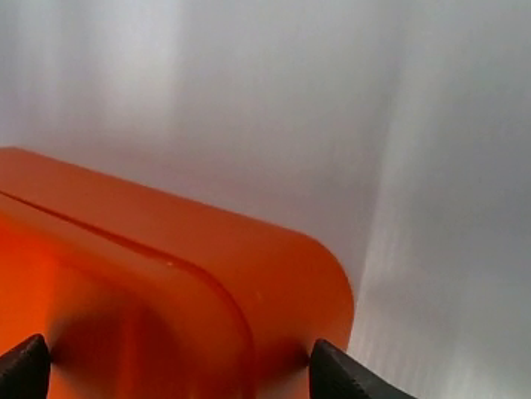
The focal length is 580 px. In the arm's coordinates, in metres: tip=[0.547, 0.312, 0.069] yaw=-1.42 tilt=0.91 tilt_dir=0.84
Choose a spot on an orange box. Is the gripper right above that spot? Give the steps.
Orange box: at (182, 311)
Going straight down, the gripper lands at: (178, 352)
Offset right in the picture: about 0.018 m
Offset up in the picture: about 0.019 m
Picture right, in the arm's axes = (cos(yaw), sin(yaw)) = (cos(-1.42), sin(-1.42)) = (0.150, -0.989)
Picture up, in the arm's axes = (-sin(yaw), cos(yaw)) = (0.989, 0.150)
Move = offset right * picture right + offset up * picture up = 0.018 * (0.150, -0.989) + 0.019 * (0.989, 0.150) = (0.021, -0.015) m
Target = tip + move = (0.547, 0.312) + (0.021, -0.015) = (0.568, 0.297) m
Length of the move = sqrt(0.021^2 + (-0.015)^2) = 0.026 m
Lined up (within 0.02 m)? 0.026 >= 0.02, so no
